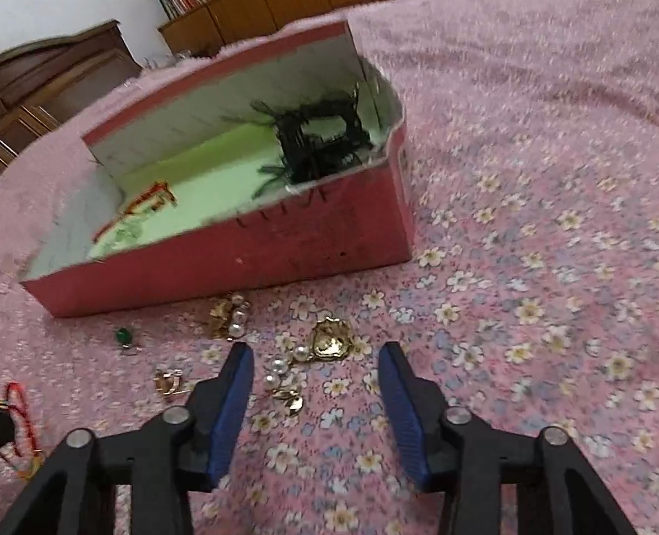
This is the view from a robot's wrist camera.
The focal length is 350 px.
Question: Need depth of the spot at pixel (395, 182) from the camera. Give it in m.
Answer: about 0.126 meters

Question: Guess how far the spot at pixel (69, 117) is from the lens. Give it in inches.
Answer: about 39.5 inches

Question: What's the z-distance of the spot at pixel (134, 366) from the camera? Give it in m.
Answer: about 0.158 meters

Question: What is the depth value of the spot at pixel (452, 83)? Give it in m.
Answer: about 0.238 meters

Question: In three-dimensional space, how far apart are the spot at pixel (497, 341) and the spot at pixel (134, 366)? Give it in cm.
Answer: about 17.3 centimeters

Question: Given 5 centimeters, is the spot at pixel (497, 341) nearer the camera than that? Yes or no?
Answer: no

